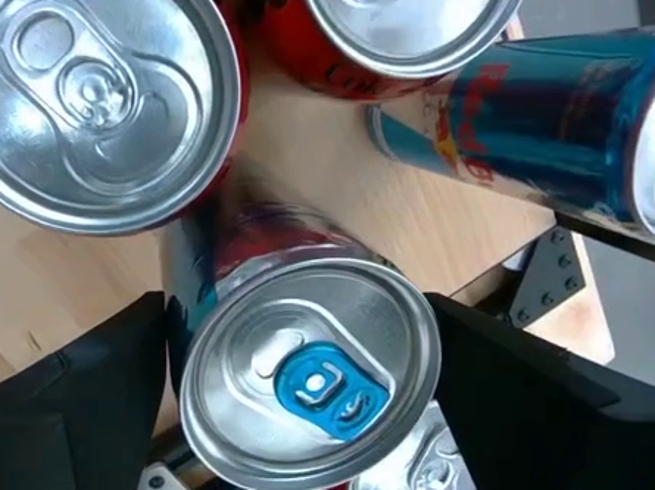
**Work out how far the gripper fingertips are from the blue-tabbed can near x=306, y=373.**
1.1in

